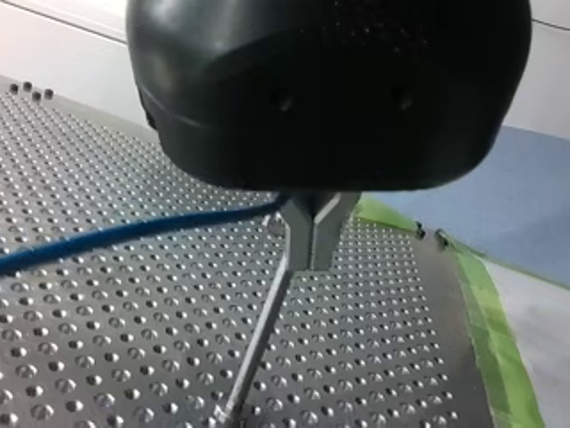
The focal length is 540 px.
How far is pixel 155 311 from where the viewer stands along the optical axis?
0.333 meters

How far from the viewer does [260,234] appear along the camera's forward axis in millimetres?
501

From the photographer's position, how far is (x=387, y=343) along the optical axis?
394 mm

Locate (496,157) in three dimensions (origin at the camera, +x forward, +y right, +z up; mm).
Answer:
(985, 377, 100)

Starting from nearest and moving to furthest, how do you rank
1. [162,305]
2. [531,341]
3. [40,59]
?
[162,305]
[531,341]
[40,59]

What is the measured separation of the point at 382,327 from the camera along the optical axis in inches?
16.39

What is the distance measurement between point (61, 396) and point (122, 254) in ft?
0.486

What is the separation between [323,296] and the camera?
16.82 inches

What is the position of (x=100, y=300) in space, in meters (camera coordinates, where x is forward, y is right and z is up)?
(0.325, -0.112, -0.053)

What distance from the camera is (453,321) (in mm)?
463

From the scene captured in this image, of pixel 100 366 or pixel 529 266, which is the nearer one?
pixel 100 366

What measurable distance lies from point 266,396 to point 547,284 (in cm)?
49.4

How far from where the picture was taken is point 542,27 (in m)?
1.212

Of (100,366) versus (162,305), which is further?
(162,305)

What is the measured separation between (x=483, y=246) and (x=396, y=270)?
26.2 cm

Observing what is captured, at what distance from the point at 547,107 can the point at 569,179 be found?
373 millimetres

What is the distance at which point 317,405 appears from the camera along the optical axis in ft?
0.989
